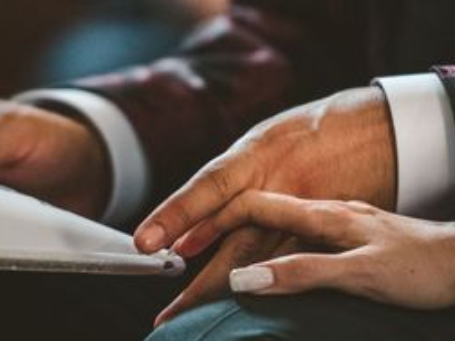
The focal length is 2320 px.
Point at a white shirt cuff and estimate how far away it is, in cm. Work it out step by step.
Position in the image: (425, 147)
Edge pixels: (412, 76), (437, 219)
Size in pixels = sqrt((437 - 412)^2 + (219 - 76)^2) = 145 px
Real size ≈ 6.5 cm
Depth = focal length * real size / size in pixels = 2320 * 6.5 / 145 = 104.0 cm
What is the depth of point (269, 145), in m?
1.020
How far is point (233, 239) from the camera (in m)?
0.994
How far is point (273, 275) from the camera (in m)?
0.961
